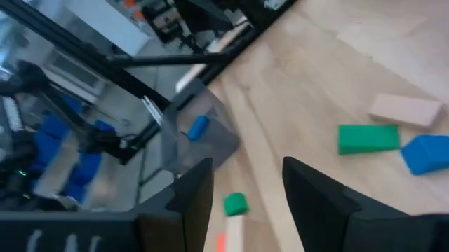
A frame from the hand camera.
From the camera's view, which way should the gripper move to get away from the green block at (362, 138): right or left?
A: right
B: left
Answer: B: left
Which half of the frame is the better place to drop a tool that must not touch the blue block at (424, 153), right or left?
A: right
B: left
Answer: B: left
